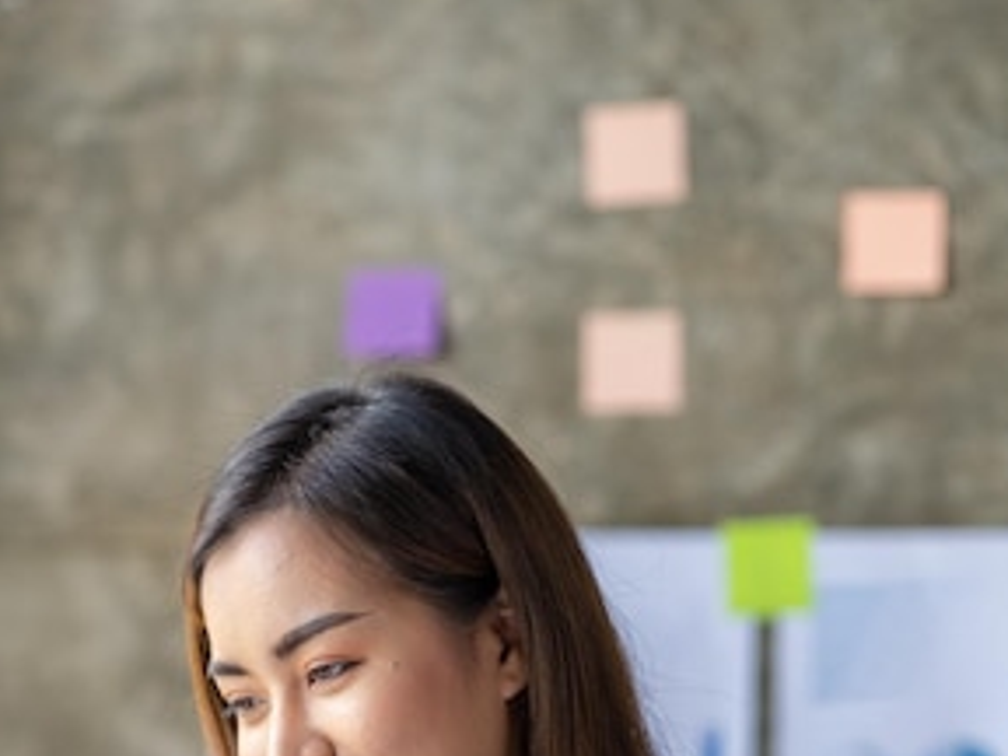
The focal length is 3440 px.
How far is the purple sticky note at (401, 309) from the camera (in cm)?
403.9
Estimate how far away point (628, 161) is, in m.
4.00
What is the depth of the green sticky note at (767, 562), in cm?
396.1
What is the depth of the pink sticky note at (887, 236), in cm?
393.8
